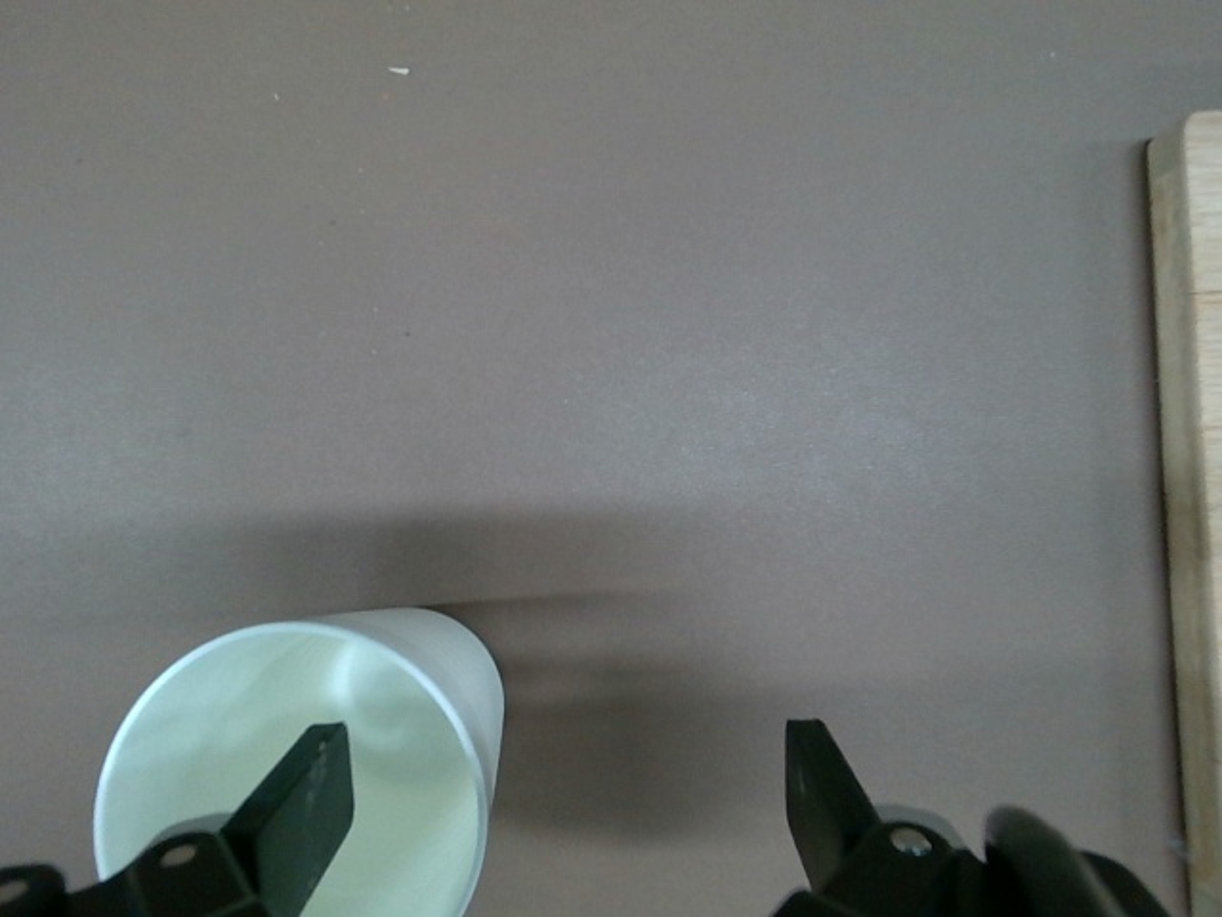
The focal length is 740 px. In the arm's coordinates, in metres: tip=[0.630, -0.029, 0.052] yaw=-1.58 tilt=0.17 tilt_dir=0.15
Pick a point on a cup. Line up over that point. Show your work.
Cup: pixel (210, 749)
Where the gripper would land: (582, 672)
Offset right in the image ≈ -0.079 m
Offset up in the image ≈ -0.003 m
Image right, in the arm's axes = (cos(yaw), sin(yaw)) = (cos(-1.58), sin(-1.58)) = (-0.009, -1.000)
Image up, in the arm's axes = (-sin(yaw), cos(yaw)) = (1.000, -0.009)
Move = offset right × image right + offset up × image up = -0.079 × (-0.009, -1.000) + (-0.003) × (1.000, -0.009) = (-0.002, 0.079) m
New position = tip + move = (0.630, -0.029) + (-0.002, 0.079) = (0.628, 0.050) m
Distance to move = √((-0.002)² + 0.079²) = 0.079 m
Already lined up (within 0.02 m)? 0.079 ≥ 0.02, so no
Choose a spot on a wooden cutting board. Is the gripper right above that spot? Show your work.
Wooden cutting board: pixel (1186, 157)
Where the gripper would land: (582, 672)
Offset right in the image ≈ 0.175 m
Offset up in the image ≈ 0.146 m
Image right, in the arm's axes = (cos(yaw), sin(yaw)) = (cos(-1.58), sin(-1.58)) = (-0.009, -1.000)
Image up, in the arm's axes = (-sin(yaw), cos(yaw)) = (1.000, -0.009)
Move = offset right × image right + offset up × image up = 0.175 × (-0.009, -1.000) + 0.146 × (1.000, -0.009) = (0.144, -0.176) m
New position = tip + move = (0.630, -0.029) + (0.144, -0.176) = (0.774, -0.205) m
Distance to move = √(0.144² + (-0.176)²) = 0.227 m
Lined up (within 0.02 m)? 0.227 ≥ 0.02, so no
